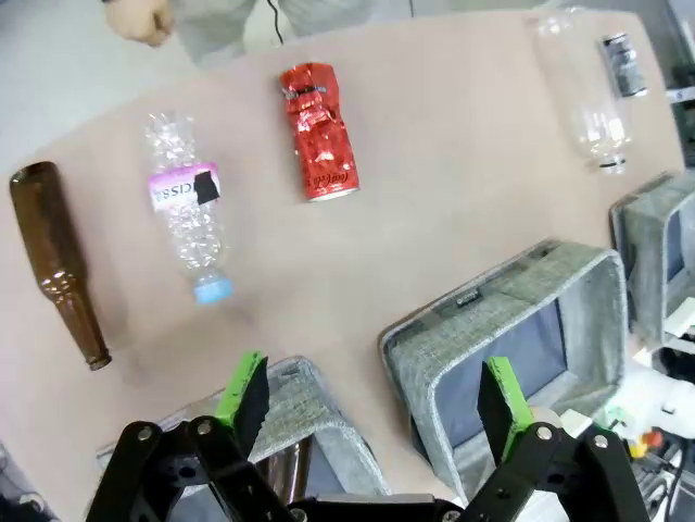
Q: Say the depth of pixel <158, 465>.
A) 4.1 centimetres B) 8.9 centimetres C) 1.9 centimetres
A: B)
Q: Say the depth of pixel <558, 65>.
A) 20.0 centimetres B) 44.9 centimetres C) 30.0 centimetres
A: B)
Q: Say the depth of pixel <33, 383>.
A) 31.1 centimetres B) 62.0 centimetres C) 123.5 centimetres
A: A)
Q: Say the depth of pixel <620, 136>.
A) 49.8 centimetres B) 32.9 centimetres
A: A)
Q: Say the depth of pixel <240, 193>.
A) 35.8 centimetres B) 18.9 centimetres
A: A)
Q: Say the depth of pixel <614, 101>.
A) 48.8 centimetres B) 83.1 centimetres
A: A)
